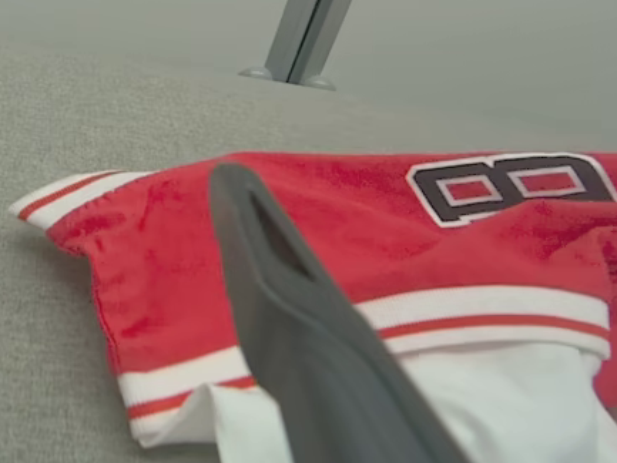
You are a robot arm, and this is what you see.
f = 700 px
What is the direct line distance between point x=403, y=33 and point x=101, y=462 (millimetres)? 651 mm.
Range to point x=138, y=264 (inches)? 8.4 in.
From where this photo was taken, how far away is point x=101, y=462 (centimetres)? 19.3 cm.
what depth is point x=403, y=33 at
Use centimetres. 76.5 cm.
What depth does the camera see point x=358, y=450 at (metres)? 0.072 m.
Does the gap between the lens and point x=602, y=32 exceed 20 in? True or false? True.
